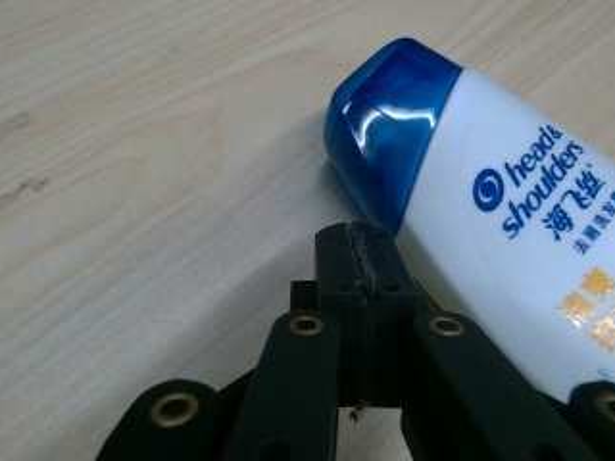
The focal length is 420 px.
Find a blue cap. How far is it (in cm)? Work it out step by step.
Location: (389, 100)
Edge pixels: (330, 108), (425, 145)
Apparent size = √((425 - 330)² + (145 - 108)²) = 102 px
Real size ≈ 2.9 cm
Depth = focal length · real size / apparent size = 420 · 2.9 / 102 = 11.9 cm
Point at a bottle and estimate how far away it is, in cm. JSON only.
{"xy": [548, 246], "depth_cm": 9.9}
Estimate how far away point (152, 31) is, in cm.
15.7
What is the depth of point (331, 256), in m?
0.089
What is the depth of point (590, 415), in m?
0.054
